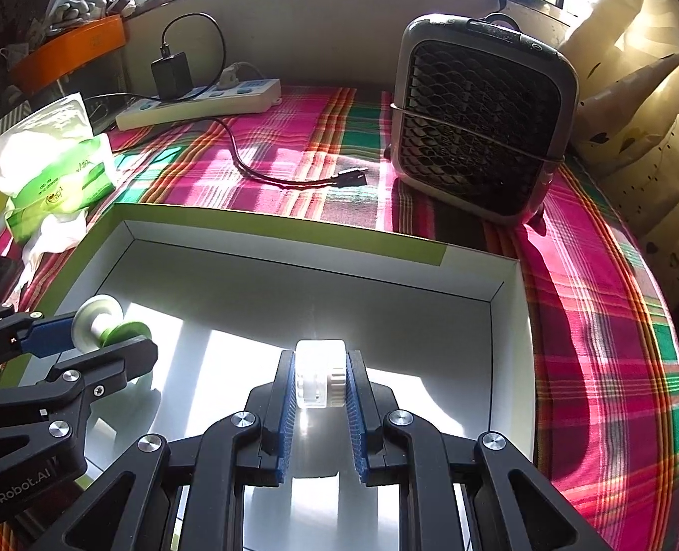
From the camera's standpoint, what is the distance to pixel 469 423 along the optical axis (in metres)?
0.116

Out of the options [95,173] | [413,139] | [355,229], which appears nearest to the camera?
[355,229]

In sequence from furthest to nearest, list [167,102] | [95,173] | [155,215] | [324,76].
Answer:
[324,76]
[167,102]
[95,173]
[155,215]

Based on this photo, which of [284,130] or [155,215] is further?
[284,130]

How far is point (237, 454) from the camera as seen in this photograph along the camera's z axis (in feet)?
0.212

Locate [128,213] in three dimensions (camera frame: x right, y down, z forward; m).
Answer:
(-0.137, -0.042, 0.164)

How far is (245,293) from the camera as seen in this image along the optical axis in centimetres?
15.7

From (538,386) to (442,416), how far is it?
0.059m

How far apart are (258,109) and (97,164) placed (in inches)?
7.76

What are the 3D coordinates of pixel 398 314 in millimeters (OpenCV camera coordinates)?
(30, 19, 150)

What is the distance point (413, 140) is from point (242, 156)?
5.99 inches

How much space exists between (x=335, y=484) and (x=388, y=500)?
23 millimetres

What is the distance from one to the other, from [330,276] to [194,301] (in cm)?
7.5

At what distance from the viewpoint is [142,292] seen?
155mm

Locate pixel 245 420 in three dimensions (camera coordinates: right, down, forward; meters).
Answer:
(-0.025, 0.040, 0.075)

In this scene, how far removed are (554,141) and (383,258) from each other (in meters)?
0.125

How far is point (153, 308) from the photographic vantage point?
0.149 metres

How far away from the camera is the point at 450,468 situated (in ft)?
0.210

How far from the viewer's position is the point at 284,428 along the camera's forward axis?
2.96 inches

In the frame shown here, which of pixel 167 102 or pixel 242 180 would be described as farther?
pixel 167 102

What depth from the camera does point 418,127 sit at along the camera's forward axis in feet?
0.569

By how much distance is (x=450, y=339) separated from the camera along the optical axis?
0.142 meters

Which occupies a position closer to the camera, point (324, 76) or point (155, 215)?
point (155, 215)
